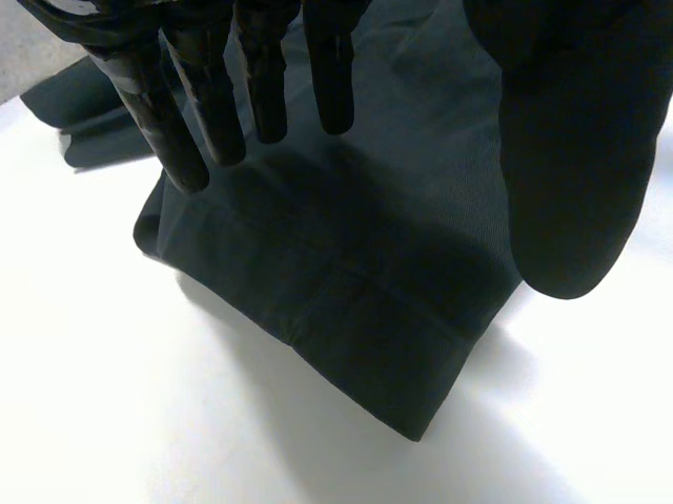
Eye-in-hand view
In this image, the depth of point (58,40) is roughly 655 millimeters.
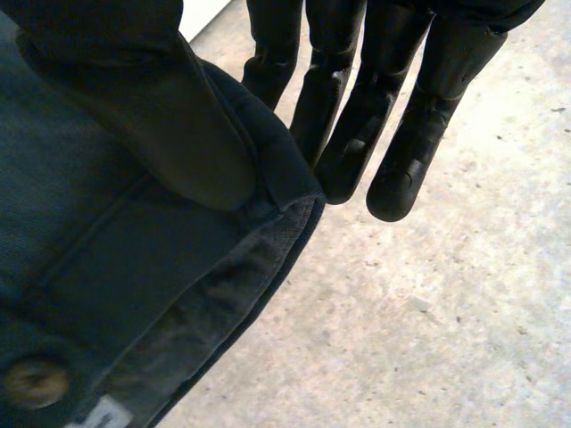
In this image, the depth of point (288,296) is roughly 738 millimeters.
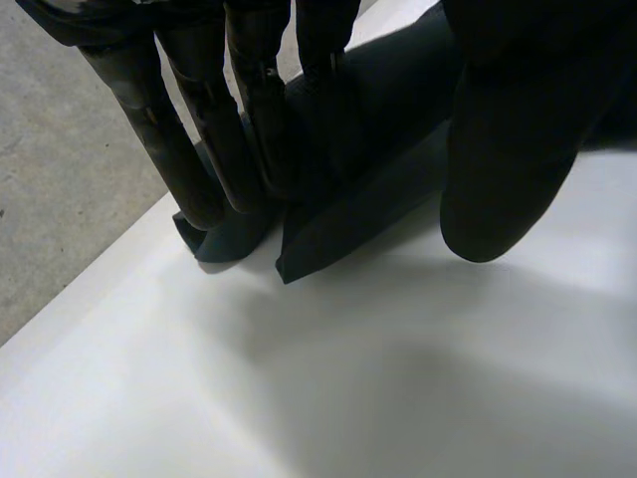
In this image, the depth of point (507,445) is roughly 140 millimeters.
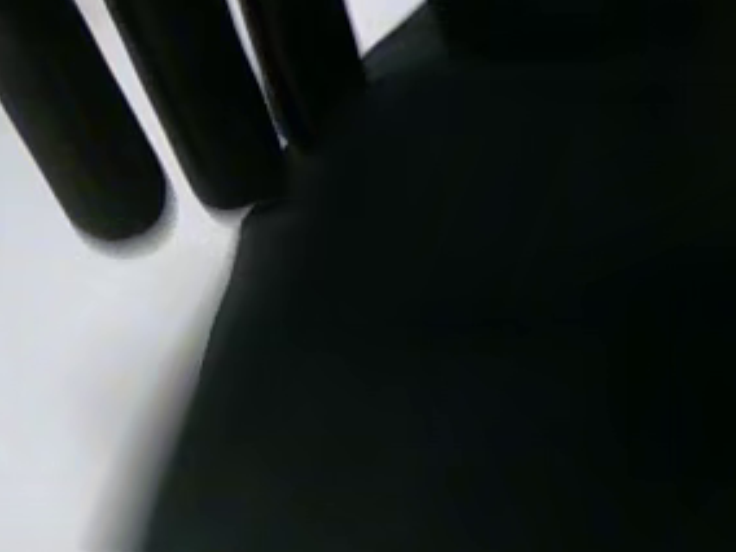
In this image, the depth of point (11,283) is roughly 358 millimeters.
